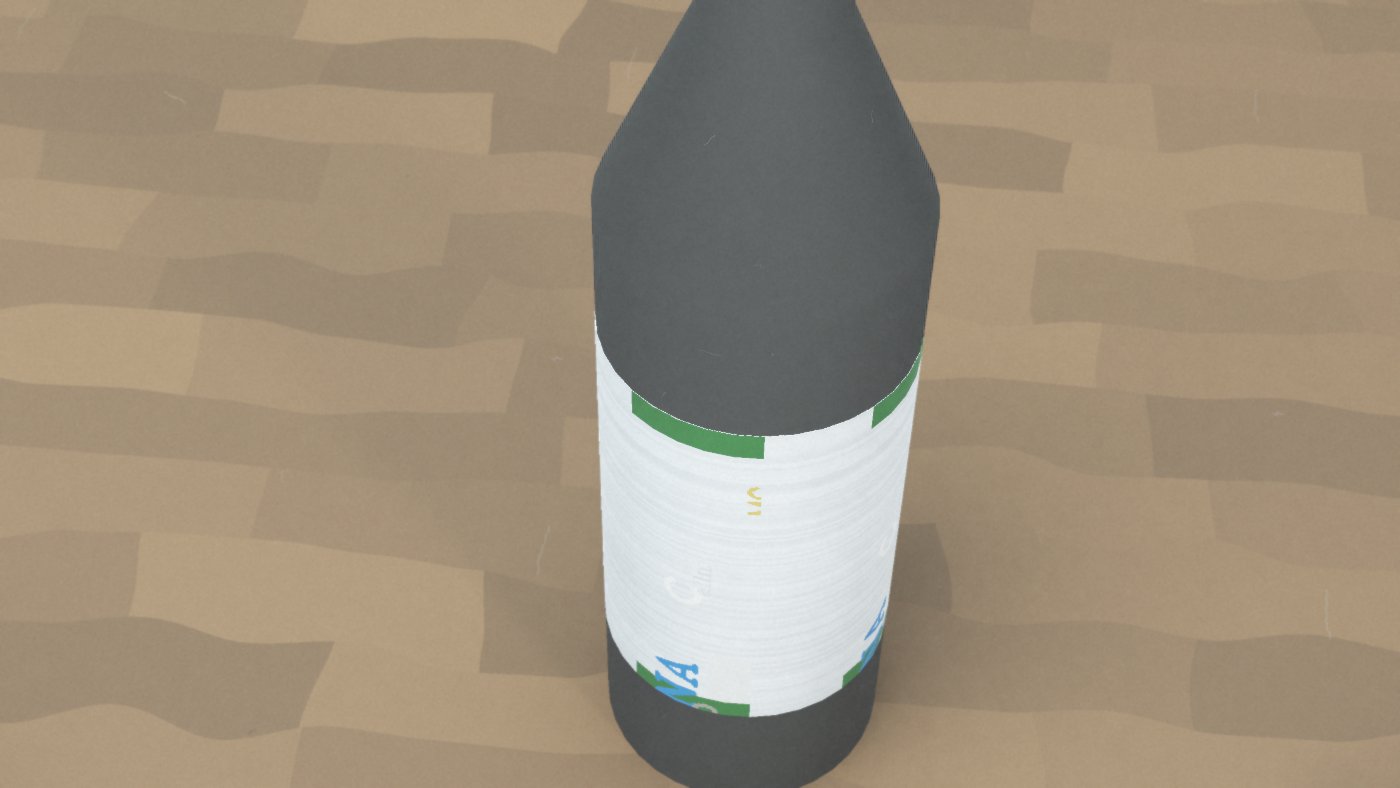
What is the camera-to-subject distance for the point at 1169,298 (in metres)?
0.688

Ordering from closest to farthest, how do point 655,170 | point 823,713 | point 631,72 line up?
point 655,170, point 823,713, point 631,72

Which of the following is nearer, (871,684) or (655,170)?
(655,170)

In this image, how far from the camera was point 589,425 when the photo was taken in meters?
0.647

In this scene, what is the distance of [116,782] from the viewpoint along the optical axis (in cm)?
55.8

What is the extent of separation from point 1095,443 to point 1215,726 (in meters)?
0.107

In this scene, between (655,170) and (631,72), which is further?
(631,72)

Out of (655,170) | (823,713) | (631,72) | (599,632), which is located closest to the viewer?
(655,170)

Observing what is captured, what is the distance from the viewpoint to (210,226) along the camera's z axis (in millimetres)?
706

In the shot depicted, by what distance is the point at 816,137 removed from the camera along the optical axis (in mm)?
404

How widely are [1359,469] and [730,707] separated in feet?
0.773

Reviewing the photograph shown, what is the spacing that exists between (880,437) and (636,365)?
60mm

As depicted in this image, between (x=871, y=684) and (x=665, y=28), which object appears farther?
(x=665, y=28)

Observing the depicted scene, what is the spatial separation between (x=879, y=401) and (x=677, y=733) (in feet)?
0.438

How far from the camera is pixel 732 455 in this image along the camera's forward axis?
45.1 cm

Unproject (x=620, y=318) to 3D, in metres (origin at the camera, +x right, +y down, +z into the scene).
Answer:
(-0.017, -0.016, 0.442)

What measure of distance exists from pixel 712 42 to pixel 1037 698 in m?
0.255

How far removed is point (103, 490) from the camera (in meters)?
0.627

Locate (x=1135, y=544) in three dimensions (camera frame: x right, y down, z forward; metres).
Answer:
(0.132, 0.045, 0.618)

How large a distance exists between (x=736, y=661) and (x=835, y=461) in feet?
0.249

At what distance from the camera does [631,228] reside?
0.426m

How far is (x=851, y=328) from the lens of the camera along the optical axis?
42.7 cm

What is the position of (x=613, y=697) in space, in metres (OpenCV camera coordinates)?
(-0.024, 0.084, 0.567)
